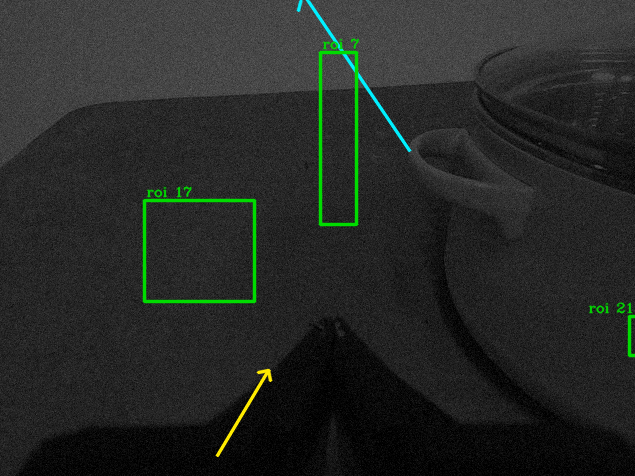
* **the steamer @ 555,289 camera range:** 19.5 cm
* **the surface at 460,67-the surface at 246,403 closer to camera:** The surface at 246,403
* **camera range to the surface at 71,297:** 34.6 cm
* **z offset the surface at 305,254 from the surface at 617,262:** 20.2 cm
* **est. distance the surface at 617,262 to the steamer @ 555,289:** 2.9 cm
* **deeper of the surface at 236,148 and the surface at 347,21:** The surface at 347,21
